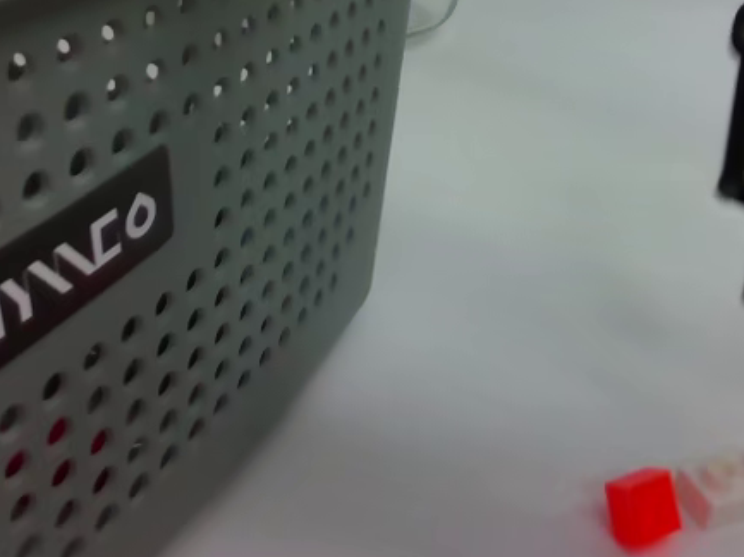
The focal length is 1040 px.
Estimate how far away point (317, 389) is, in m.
0.318
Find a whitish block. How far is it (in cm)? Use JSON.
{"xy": [737, 487], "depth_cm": 28.6}
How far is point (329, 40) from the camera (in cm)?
25.3
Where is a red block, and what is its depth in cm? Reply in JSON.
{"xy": [643, 506], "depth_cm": 27.4}
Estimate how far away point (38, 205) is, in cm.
17.1
